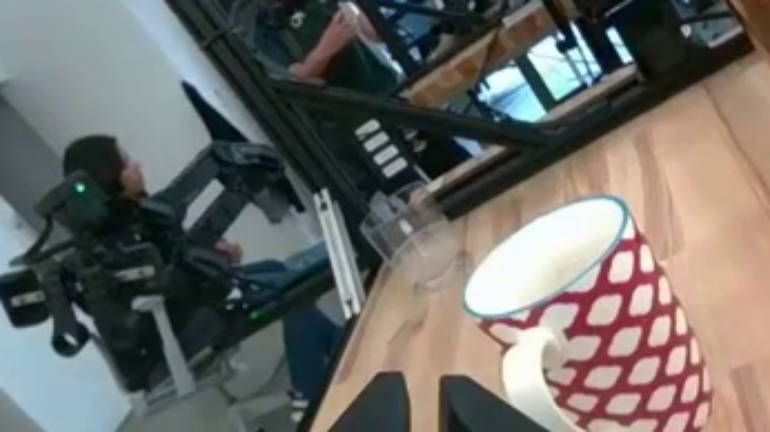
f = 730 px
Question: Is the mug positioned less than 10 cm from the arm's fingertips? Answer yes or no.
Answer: no

